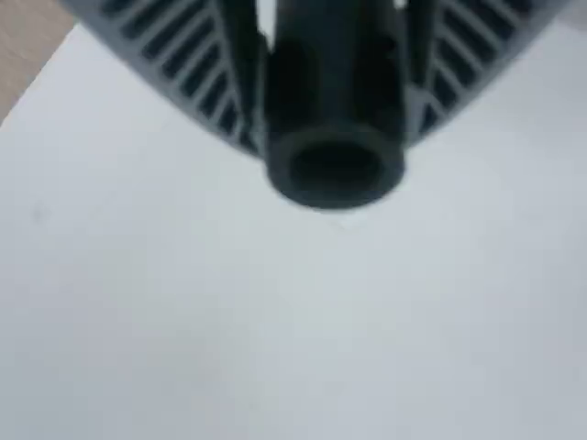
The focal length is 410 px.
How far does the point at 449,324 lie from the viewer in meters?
0.257

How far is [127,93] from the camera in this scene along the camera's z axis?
0.691 ft

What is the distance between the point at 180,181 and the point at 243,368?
0.376 feet

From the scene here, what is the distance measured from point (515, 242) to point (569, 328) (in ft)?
0.236

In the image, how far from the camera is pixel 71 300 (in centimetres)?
22.5

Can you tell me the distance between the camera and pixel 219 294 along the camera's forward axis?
23.5 centimetres

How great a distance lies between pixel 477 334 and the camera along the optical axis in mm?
260

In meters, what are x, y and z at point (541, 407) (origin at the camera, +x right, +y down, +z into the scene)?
(0.158, 0.124, 0.275)

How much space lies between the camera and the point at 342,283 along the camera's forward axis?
0.243 m

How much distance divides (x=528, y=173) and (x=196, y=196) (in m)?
0.192

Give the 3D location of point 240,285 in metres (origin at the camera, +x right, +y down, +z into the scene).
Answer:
(-0.036, 0.037, 0.236)

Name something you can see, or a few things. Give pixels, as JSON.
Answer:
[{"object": "black sleeve", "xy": [335, 165]}]

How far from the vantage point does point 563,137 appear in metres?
0.243

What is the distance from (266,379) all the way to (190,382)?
0.145ft

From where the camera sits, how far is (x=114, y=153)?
21.5 cm
